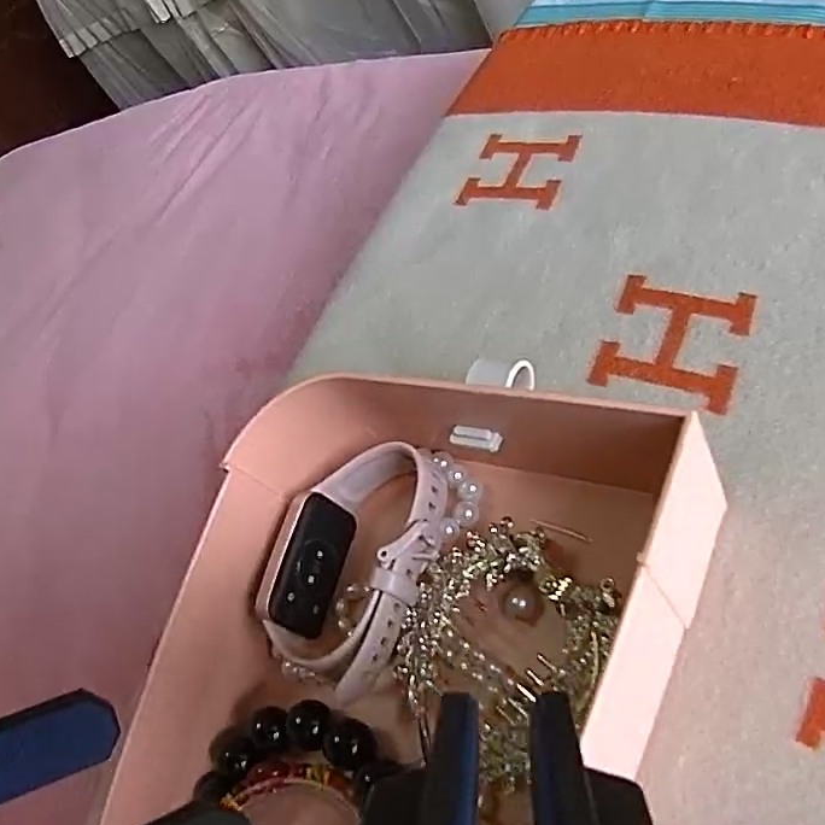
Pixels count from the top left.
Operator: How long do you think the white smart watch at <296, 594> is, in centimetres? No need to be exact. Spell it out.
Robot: Eight centimetres
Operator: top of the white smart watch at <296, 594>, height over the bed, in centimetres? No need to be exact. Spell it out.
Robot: Three centimetres
